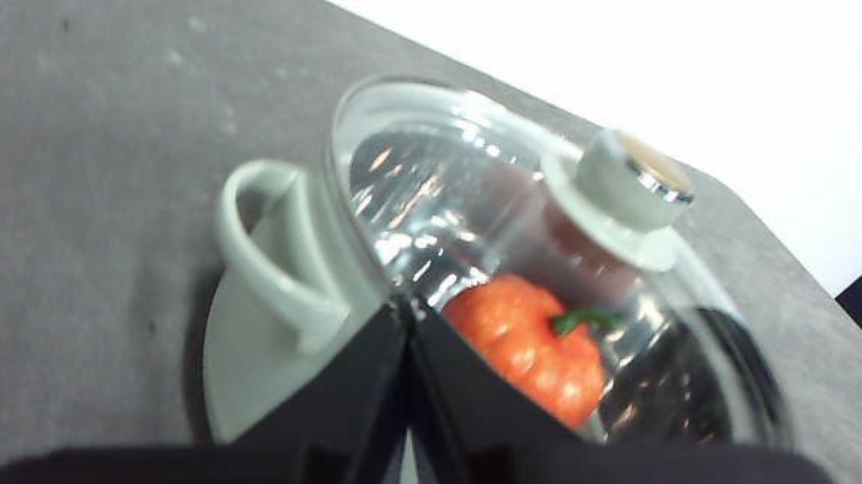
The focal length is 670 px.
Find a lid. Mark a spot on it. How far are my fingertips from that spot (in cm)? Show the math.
Where the fingertips would meet: at (406, 315), depth: about 13.3 cm
Lid: at (584, 208), depth: about 26.9 cm
Forward = object depth - fingertip depth = 26.9 - 13.3 = 13.6 cm
Right of the fingertips: about 7.1 cm
Down from the fingertips: about -1.5 cm
Total distance = sqrt(forward^2 + right^2 + down^2) = sqrt(13.6^2 + 7.1^2 + (-1.5)^2) = 15.4 cm
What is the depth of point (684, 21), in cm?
99.4
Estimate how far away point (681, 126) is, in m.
1.14
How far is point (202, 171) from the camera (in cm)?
44.1
